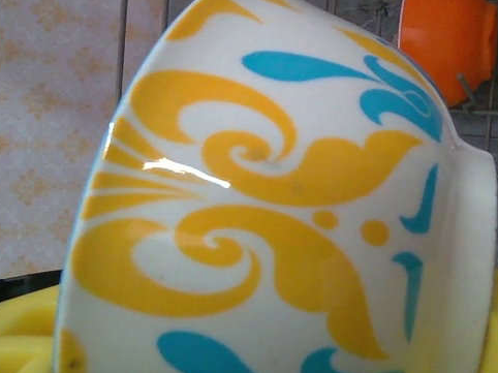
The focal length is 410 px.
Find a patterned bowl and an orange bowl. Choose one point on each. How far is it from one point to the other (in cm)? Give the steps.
Patterned bowl: pixel (288, 208), depth ≈ 5.6 cm
Orange bowl: pixel (447, 29), depth ≈ 27.0 cm
Gap in the image plane ≈ 12.9 cm
Depth gap = 27.0 - 5.6 = 21.4 cm
Distance = √(gap in the image plane² + depth gap²) = √(12.9² + 21.4²) = 25.0 cm
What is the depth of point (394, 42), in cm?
42.2
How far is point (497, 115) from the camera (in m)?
0.355
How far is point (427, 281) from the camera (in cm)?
6.1
